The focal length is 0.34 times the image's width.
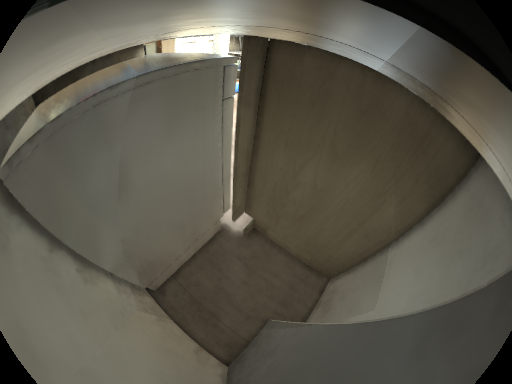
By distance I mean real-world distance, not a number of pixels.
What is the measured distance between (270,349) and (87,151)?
0.631 metres

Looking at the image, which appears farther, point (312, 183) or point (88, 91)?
point (312, 183)

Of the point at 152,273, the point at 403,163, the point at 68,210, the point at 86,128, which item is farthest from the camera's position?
the point at 152,273

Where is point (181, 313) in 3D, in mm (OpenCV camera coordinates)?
(-344, 561, 622)

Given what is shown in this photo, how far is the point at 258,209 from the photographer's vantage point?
835 mm

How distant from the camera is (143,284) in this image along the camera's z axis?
55.8 centimetres

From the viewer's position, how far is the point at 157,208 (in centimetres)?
45.2

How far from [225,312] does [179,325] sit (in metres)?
0.231

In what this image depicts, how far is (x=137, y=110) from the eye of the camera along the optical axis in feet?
0.843

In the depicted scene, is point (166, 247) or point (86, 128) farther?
point (166, 247)

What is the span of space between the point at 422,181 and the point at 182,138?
2.025 feet

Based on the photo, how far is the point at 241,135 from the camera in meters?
0.512

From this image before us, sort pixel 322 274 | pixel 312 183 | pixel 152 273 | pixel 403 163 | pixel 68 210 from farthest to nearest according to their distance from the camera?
pixel 322 274 > pixel 152 273 > pixel 312 183 > pixel 403 163 > pixel 68 210

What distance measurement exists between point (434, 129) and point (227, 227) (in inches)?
38.29

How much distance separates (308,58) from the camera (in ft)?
1.040

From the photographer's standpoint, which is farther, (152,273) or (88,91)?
(152,273)

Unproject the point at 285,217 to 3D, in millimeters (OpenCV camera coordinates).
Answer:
(126, 109, 738)

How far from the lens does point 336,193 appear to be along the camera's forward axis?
503 mm

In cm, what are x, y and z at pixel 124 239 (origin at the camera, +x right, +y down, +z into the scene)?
(-37.1, 13.4, 38.5)

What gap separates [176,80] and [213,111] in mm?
154

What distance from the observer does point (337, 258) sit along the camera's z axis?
674 millimetres

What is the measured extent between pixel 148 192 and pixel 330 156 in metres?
0.496

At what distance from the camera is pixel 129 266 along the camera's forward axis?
44.4 centimetres
